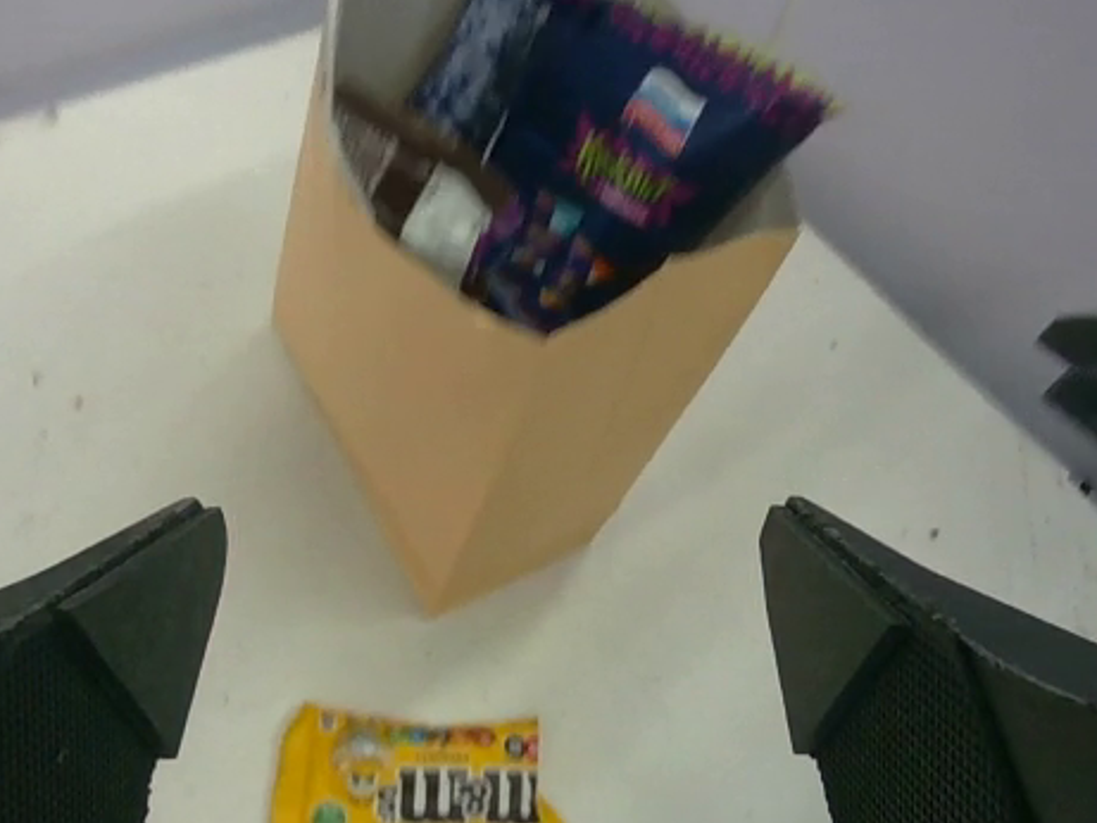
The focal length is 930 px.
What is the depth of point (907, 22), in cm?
67.1
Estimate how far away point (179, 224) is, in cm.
58.3
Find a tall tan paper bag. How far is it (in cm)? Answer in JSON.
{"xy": [496, 438], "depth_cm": 32.9}
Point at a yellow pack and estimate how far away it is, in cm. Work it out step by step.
Pixel: (362, 778)
Edge pixels: (276, 778), (535, 773)
Apparent span = √((535 − 276)² + (778 − 773)²) = 259 px
Actual span ≈ 12.1 cm
Distance = focal length × actual span / apparent span = 930 × 12.1 / 259 = 43.4 cm
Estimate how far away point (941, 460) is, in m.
0.658
